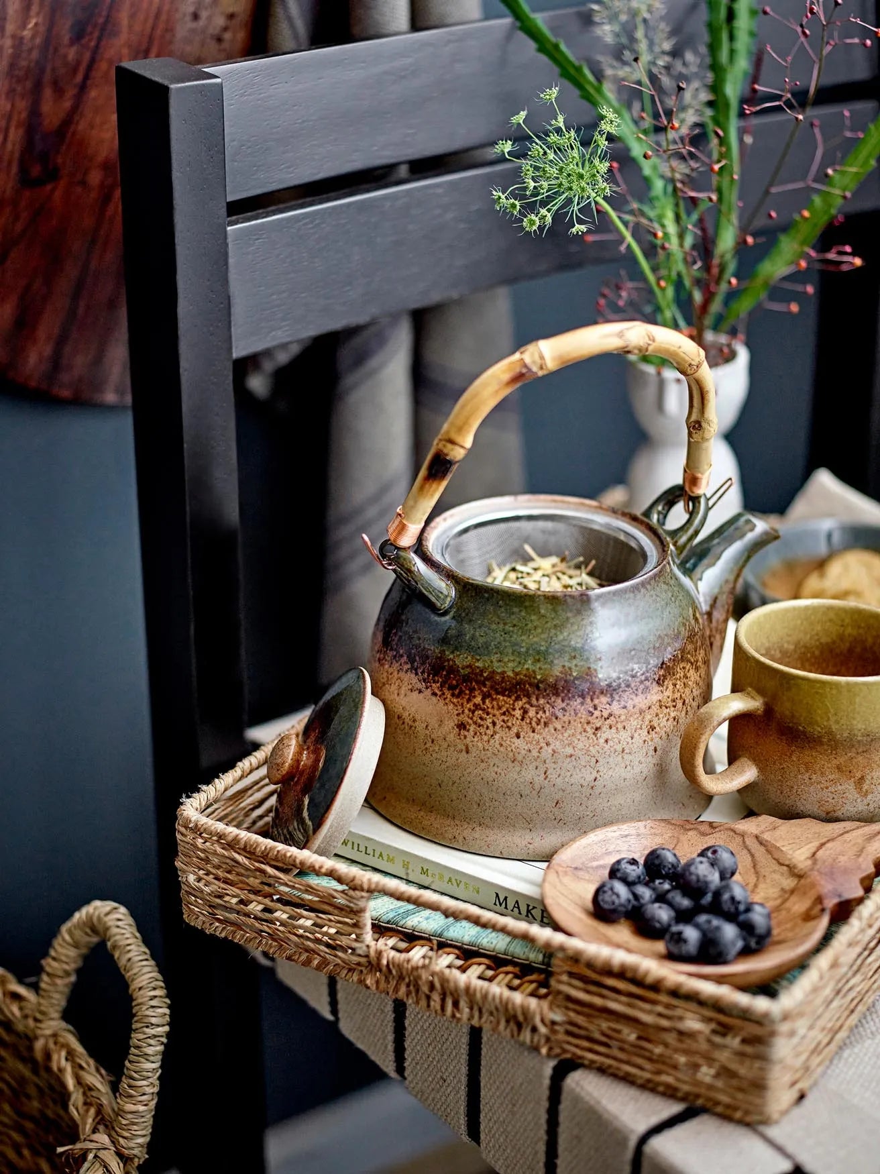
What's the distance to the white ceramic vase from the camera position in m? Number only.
0.975

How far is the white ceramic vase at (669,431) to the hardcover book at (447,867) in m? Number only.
0.281

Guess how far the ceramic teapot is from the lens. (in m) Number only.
0.768

